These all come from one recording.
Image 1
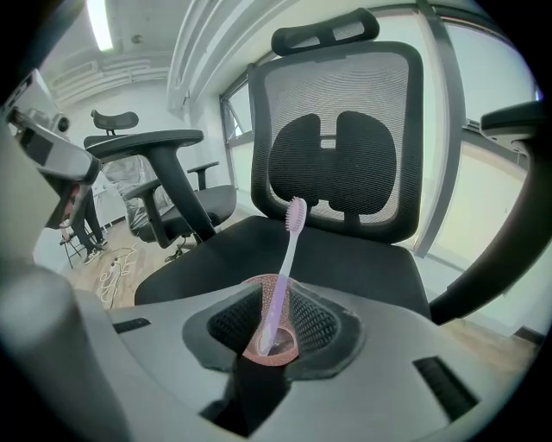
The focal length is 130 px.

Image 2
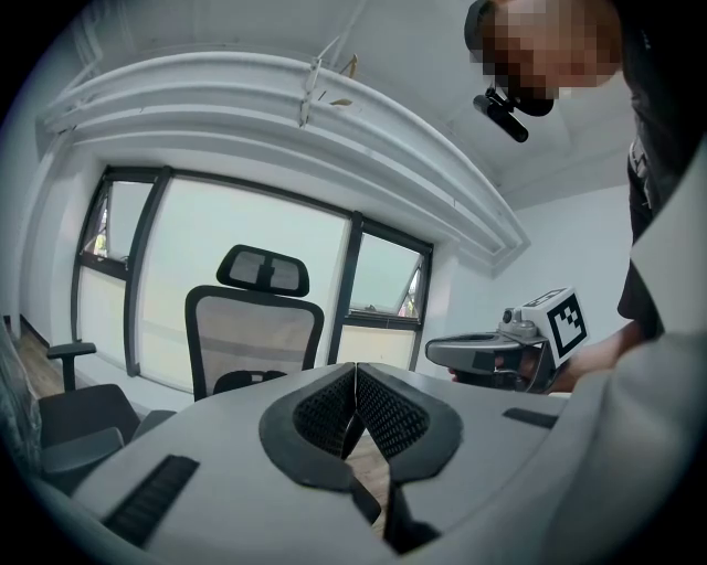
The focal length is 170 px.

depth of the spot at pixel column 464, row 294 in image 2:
159.0 centimeters.
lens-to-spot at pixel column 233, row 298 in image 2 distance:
54.4 centimeters.
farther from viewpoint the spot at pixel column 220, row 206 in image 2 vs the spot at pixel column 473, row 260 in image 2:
The spot at pixel column 473, row 260 in image 2.
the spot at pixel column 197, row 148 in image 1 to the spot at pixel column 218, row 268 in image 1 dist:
294.0 centimeters.
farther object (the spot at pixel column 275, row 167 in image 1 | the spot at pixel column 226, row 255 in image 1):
The spot at pixel column 275, row 167 in image 1.
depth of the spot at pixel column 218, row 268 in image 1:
25.2 centimeters.
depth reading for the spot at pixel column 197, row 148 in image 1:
225.2 centimeters.
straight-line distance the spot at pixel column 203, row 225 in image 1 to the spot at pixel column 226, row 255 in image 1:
12.2 centimeters.
